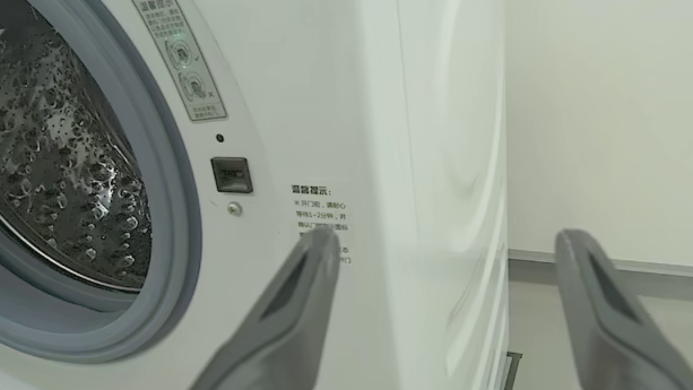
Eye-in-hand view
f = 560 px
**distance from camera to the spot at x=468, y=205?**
That's 46.5 cm.

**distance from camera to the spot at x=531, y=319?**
That's 85.0 cm.

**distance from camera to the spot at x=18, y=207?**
That's 58.2 cm.

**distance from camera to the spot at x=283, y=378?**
That's 8.1 cm.

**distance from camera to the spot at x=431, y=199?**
That's 34.8 cm.

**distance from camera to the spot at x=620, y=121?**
That's 76.5 cm.

